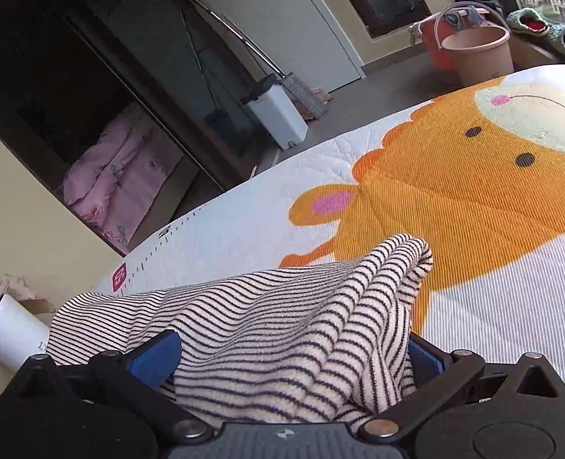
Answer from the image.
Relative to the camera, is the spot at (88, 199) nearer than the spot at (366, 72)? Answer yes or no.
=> yes
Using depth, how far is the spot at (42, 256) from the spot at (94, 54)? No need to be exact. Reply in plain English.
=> The distance is about 1.0 metres.
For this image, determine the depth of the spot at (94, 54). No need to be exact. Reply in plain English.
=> It's 1.1 metres away.
